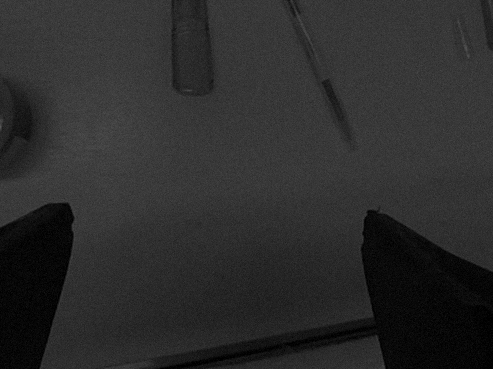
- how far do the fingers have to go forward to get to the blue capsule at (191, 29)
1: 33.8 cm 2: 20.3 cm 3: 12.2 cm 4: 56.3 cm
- 2
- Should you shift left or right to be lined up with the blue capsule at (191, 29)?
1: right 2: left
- 2
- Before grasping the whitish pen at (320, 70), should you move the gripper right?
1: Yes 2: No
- 1
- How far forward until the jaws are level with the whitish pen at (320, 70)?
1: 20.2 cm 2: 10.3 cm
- 1
